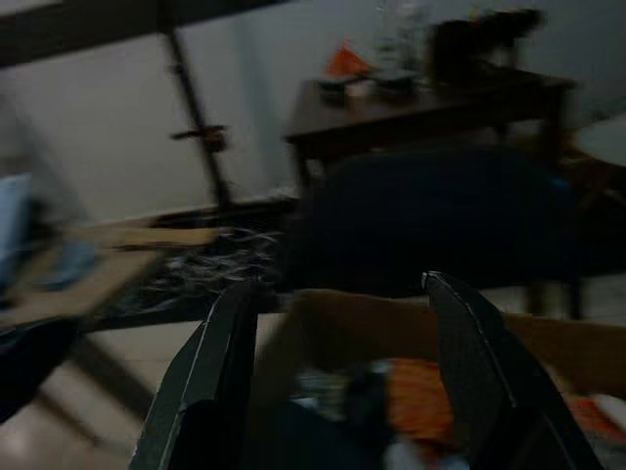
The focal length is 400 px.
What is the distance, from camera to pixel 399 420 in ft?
1.414

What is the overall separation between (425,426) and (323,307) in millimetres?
228

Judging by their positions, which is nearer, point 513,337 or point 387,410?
point 513,337

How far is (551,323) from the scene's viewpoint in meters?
0.462

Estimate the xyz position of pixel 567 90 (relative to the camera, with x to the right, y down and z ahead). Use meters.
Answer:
(0.571, -0.311, 0.896)

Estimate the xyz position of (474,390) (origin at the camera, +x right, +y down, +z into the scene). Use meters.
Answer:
(0.032, 0.031, 0.078)

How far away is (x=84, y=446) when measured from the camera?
1131 mm

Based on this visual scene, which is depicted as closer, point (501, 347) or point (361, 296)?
point (501, 347)

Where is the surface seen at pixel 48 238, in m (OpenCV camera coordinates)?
(-0.389, 0.013, 0.591)

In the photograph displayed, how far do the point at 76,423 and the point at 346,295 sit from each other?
36.31 inches

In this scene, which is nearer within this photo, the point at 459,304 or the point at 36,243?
the point at 459,304

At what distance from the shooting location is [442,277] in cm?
10.5

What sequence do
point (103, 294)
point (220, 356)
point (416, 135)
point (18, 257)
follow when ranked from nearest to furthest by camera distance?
1. point (220, 356)
2. point (103, 294)
3. point (18, 257)
4. point (416, 135)

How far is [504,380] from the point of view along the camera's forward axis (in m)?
0.070

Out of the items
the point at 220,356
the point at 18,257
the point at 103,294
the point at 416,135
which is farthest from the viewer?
the point at 416,135

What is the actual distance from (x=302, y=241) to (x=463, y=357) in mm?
576

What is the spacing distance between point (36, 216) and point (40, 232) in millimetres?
25

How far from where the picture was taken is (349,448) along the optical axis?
0.458 meters

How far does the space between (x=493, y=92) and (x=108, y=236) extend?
845 mm

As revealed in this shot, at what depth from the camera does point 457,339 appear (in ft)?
0.294

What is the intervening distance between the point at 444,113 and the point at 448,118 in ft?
0.058

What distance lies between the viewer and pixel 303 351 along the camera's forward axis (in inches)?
24.09

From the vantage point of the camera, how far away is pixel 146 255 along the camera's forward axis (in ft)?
1.599
